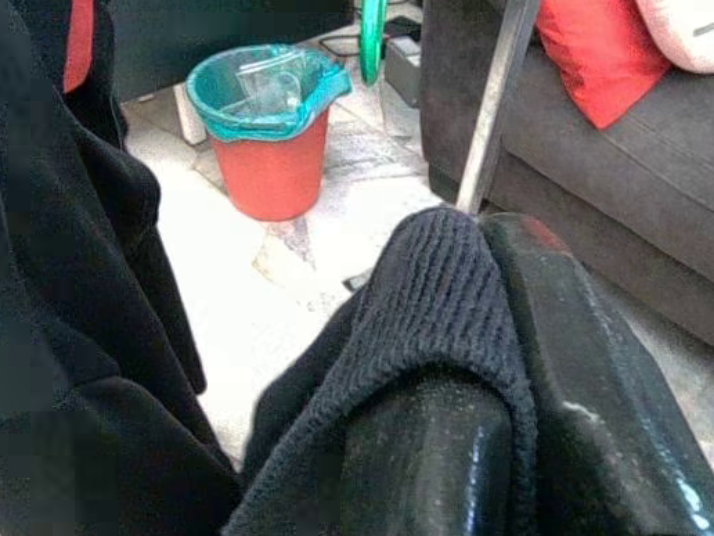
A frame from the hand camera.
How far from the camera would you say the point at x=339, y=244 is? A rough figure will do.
104 cm.
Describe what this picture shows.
A black gripper holds a dark knitted item above a light stone-patterned floor, with a lined bin ahead, a dark sofa with cushions on the right and black fabric on the left.
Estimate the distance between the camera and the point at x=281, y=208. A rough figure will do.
105 cm.
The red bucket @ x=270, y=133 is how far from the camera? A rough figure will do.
89 cm.
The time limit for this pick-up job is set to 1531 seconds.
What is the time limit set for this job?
The time limit is 1531 seconds.
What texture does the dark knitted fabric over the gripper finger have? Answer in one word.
Ribbed
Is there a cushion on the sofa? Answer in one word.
Yes
